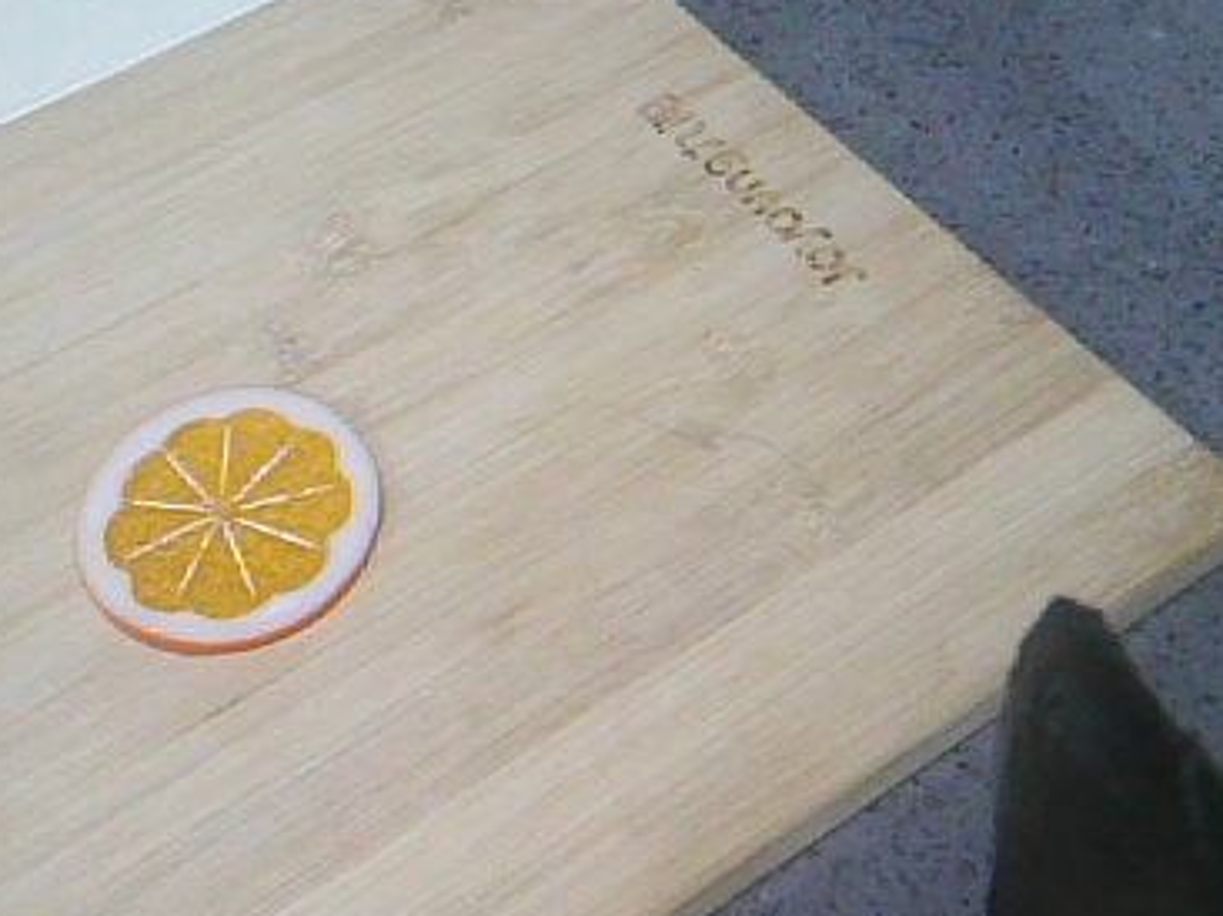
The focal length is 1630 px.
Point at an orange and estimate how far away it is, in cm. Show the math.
Location: (228, 526)
Edge pixels: (81, 519), (379, 519)
Span in the image = 379 - 81 = 298 px
Physical span ≈ 5.6 cm
Distance = focal length · physical span / span in the image = 1630 · 5.6 / 298 = 30.6 cm
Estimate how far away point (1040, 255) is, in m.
0.351
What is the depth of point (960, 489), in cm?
30.3
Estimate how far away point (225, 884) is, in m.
0.267
